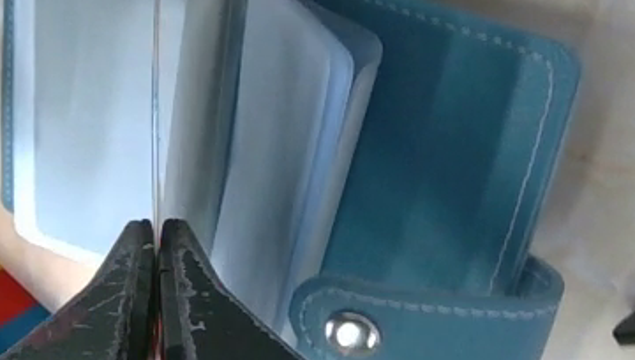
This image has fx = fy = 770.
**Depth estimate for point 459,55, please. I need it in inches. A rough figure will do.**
Roughly 6 inches

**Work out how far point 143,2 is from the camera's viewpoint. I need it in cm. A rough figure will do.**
Roughly 18 centimetres

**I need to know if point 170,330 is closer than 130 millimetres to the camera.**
Yes

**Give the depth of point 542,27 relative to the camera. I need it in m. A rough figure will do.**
Roughly 0.15 metres

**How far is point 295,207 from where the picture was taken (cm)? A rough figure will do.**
Roughly 15 centimetres

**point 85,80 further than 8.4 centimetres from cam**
Yes

